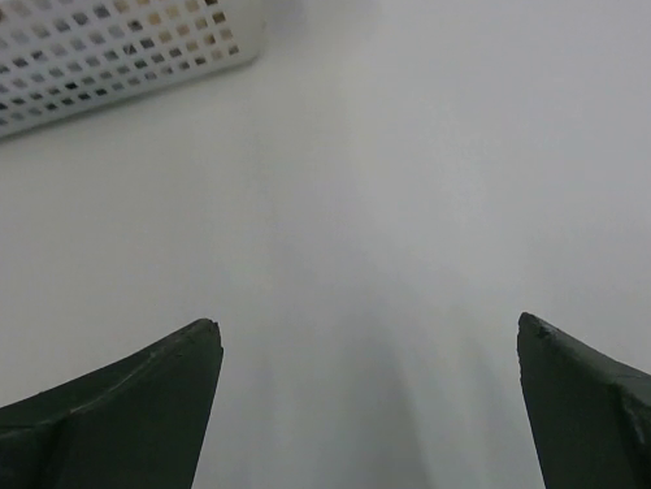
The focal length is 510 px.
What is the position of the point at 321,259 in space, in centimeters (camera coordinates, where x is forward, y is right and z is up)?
(25.5, -0.2, -0.8)

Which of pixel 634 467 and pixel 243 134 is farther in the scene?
pixel 243 134

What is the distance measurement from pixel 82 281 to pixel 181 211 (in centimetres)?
6.3

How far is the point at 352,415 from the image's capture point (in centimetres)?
21.4

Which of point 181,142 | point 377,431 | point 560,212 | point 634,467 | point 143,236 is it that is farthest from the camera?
point 181,142

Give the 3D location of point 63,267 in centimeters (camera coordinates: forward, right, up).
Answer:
(28.4, -14.2, -1.3)

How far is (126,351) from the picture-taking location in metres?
0.251

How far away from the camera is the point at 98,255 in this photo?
283mm

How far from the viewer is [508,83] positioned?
0.289 metres

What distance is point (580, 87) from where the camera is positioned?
0.278 metres

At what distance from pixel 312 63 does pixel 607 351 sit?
0.238 meters

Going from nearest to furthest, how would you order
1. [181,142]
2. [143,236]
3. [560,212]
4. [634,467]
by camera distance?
[634,467]
[560,212]
[143,236]
[181,142]

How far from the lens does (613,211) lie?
23.7 centimetres

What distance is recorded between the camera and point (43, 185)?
317mm

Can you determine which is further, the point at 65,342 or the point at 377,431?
the point at 65,342

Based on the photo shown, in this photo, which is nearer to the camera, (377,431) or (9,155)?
(377,431)

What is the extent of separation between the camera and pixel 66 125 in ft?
1.112

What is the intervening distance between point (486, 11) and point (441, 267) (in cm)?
18.6

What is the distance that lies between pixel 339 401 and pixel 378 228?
8.8cm

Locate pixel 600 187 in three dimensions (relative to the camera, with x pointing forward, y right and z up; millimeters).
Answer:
(245, 138, 28)

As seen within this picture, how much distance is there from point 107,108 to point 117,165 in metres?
0.051

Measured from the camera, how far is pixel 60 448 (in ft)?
0.246

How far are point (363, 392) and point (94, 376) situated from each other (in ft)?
0.452
